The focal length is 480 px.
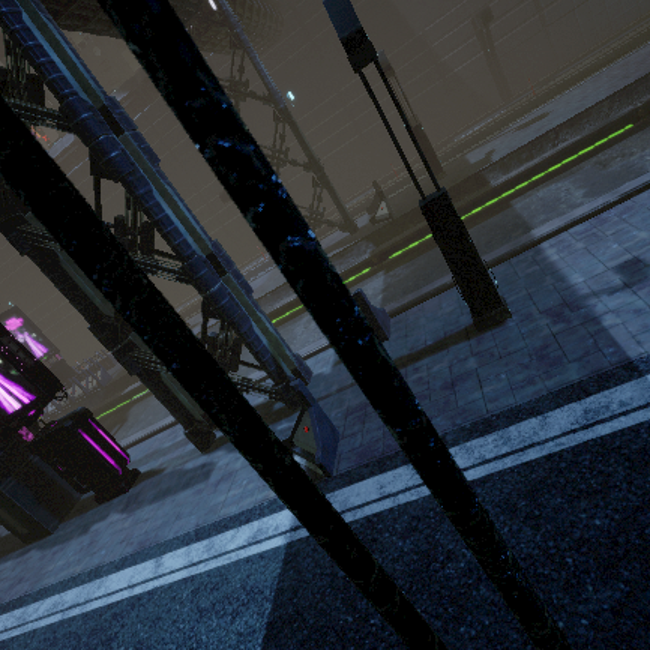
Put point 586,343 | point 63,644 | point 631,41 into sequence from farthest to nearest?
point 631,41
point 63,644
point 586,343

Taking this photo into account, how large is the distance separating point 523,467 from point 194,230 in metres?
7.32

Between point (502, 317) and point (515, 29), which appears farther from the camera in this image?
point (515, 29)

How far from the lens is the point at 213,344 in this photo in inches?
432

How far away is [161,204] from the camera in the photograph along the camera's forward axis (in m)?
8.97

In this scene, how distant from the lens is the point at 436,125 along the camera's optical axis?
106 feet

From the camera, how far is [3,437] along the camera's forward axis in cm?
1186

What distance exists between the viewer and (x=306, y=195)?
35.5 m

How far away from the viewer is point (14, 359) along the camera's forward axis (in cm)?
1053

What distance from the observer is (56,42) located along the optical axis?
28.3 ft

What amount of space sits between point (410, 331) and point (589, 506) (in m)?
6.07

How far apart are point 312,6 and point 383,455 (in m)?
31.3

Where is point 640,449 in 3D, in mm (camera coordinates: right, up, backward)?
(3241, -1292, -4717)

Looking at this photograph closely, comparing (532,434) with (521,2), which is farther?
(521,2)

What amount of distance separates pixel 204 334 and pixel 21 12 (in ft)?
18.8

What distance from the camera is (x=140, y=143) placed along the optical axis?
30.7 ft

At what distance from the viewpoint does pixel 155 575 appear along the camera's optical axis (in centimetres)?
781

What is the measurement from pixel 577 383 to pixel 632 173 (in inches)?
409

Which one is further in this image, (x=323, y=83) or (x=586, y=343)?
(x=323, y=83)

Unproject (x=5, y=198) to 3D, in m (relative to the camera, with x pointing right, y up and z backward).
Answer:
(-5.76, 2.22, -9.16)

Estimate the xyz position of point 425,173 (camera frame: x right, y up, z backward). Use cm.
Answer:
(526, 769, -2554)

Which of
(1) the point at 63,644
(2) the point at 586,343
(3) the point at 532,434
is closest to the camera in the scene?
(3) the point at 532,434

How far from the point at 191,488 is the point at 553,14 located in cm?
3255
